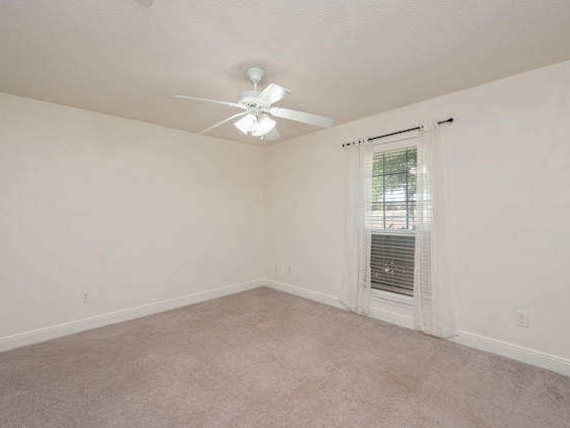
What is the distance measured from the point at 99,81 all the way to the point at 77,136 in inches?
35.7

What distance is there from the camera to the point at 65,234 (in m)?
2.91

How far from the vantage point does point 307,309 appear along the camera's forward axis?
12.1ft

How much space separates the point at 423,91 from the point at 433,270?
5.66 ft

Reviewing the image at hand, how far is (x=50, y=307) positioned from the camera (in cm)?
281

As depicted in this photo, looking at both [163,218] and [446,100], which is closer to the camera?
[446,100]

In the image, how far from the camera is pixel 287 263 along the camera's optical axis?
14.8 ft

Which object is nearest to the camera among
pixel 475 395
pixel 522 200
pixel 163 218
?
pixel 475 395

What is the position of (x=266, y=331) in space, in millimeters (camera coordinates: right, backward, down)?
(-202, -3039, 1244)

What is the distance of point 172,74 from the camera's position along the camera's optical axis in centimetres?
230

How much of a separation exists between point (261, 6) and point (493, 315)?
3.05 m

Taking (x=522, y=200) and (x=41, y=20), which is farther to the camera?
(x=522, y=200)

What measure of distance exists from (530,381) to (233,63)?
324 centimetres

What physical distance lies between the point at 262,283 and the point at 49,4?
4.15 metres

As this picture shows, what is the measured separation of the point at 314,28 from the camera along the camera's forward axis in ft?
5.83

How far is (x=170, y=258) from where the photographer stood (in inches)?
146

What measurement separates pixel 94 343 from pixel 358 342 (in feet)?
8.38

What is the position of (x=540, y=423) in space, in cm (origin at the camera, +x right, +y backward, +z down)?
(152, -176, 125)

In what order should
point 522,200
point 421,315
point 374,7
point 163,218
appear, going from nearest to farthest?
point 374,7
point 522,200
point 421,315
point 163,218

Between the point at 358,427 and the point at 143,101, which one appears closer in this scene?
the point at 358,427

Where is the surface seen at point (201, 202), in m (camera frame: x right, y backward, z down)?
(-1.20, -4.05, -0.16)

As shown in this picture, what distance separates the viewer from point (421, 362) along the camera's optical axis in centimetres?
244

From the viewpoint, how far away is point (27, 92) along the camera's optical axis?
2.57m
